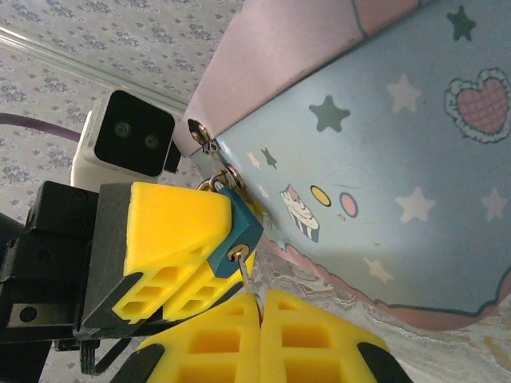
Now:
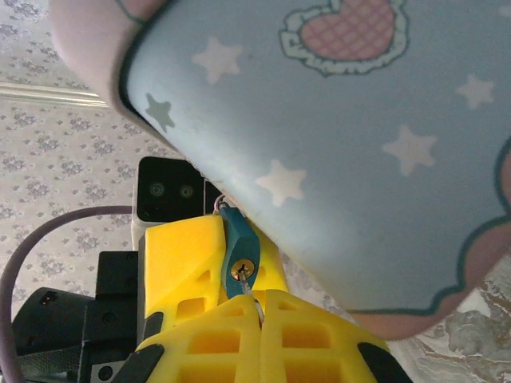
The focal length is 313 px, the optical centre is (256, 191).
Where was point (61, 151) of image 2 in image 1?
out of view
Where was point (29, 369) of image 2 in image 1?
out of view
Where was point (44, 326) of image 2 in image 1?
out of view
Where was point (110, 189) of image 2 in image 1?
[10, 140]
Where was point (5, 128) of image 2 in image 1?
out of view
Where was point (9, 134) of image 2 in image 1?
out of view
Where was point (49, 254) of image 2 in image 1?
out of view
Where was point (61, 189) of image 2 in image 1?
out of view
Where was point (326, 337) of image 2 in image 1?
on the gripper
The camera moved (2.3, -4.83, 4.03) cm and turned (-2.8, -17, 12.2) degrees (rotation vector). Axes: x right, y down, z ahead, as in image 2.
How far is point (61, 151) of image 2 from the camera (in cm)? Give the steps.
In image 1: out of view, so can't triangulate
Estimated depth ≈ 75.4 cm
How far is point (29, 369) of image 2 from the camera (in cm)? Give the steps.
In image 1: out of view, so can't triangulate
Estimated depth ≈ 18.5 cm
